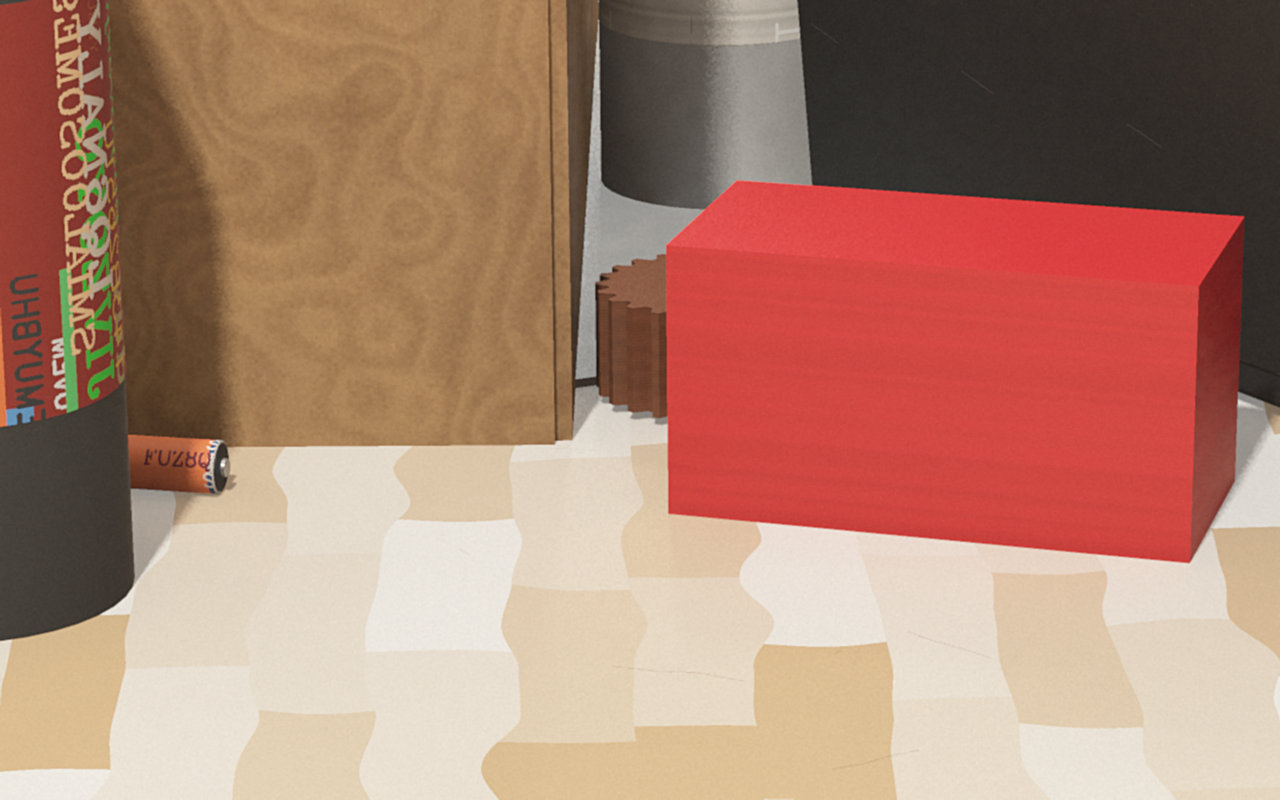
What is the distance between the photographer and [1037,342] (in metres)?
0.810

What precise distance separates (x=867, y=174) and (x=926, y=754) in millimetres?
288

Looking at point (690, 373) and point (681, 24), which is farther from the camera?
point (681, 24)

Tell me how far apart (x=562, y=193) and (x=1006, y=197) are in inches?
4.94

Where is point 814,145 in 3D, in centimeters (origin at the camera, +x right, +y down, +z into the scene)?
(4.0, -5.9, 101.0)

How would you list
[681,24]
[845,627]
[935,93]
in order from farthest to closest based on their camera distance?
[681,24], [935,93], [845,627]

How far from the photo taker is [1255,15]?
2.835 feet

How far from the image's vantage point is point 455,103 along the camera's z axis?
86.1 cm

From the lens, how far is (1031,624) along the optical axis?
785 mm

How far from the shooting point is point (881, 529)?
32.71 inches

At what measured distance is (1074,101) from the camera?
92.2 cm

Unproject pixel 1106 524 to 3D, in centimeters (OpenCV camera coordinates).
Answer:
(8.7, 2.3, 81.7)

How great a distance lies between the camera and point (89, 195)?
772 mm

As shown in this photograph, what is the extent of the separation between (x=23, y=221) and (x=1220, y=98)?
0.835ft

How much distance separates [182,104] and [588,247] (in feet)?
0.561

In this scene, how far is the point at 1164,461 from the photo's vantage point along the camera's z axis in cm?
81.0

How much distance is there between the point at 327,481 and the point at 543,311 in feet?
0.181

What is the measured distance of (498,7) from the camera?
855 mm

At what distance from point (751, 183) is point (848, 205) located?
25 mm

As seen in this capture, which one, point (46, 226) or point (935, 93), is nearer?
point (46, 226)

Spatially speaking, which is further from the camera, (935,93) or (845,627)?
(935,93)

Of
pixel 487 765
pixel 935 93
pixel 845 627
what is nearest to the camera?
pixel 487 765

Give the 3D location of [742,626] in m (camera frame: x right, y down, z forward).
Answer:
(0.018, 0.041, 0.786)
